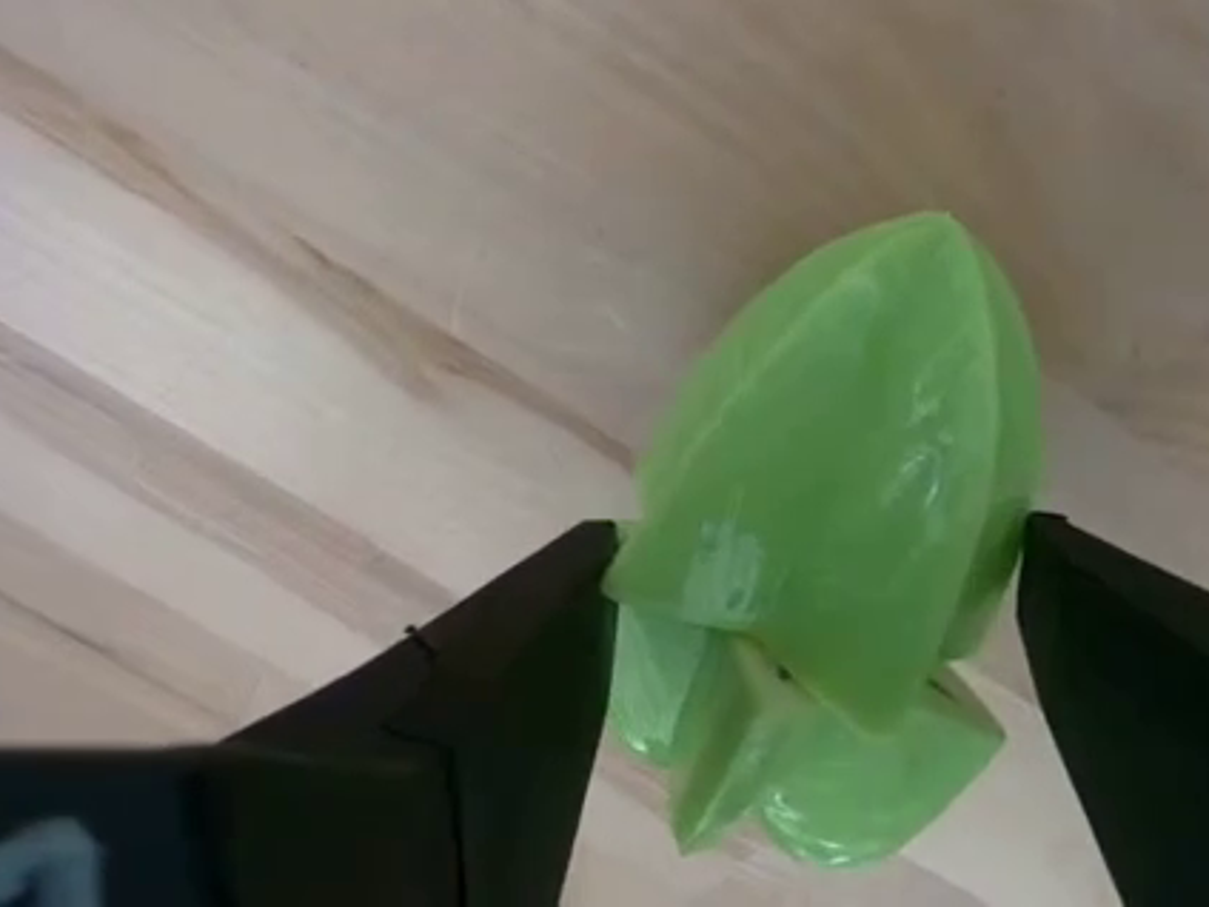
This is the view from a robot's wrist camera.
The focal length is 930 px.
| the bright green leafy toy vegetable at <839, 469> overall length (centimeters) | 7.0 |
